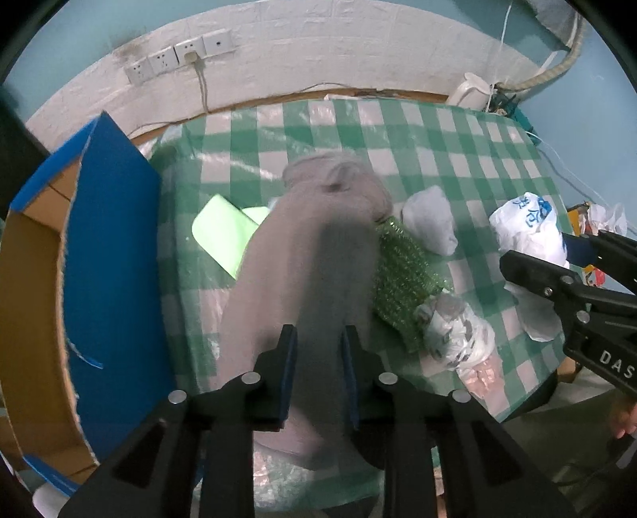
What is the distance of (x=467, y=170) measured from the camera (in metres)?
0.257

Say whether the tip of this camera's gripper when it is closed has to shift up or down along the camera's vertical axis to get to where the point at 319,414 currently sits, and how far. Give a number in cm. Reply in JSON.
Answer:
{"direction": "down", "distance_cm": 3.8}

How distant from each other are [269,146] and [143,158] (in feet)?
0.437

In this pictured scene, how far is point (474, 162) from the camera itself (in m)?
0.260

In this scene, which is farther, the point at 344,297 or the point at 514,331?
the point at 514,331

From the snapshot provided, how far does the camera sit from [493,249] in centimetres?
23.7

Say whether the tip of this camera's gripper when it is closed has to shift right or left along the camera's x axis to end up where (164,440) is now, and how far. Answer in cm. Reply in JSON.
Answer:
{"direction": "left", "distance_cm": 4.1}

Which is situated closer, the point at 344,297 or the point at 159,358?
the point at 344,297

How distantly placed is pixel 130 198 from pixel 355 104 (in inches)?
10.23

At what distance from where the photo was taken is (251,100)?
66.9cm

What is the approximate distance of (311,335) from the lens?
0.394 ft

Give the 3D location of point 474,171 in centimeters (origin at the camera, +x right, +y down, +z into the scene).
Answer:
(21.1, -12.9, 25.8)

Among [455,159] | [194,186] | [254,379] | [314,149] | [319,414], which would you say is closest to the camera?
[254,379]

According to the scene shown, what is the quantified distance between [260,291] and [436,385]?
17.5 centimetres

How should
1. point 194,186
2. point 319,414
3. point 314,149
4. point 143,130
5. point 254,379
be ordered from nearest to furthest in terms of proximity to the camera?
1. point 254,379
2. point 319,414
3. point 194,186
4. point 314,149
5. point 143,130

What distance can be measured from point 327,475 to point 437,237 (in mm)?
228

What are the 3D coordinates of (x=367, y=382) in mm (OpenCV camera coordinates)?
(18, 40, 77)

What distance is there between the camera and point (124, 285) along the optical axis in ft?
0.476

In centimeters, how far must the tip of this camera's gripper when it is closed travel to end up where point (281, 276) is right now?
3.6

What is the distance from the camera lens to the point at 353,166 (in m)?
0.169

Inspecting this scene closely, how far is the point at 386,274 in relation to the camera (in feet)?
0.670

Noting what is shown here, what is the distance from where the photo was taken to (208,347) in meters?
0.170

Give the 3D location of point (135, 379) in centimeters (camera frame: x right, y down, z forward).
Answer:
(-13.3, 8.2, 13.0)

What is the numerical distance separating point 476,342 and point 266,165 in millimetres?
249

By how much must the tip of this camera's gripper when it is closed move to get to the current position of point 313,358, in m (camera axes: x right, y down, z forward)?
(-0.001, 0.010, -0.015)

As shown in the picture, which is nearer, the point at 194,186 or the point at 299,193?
the point at 299,193

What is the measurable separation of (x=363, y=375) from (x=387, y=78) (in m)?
0.961
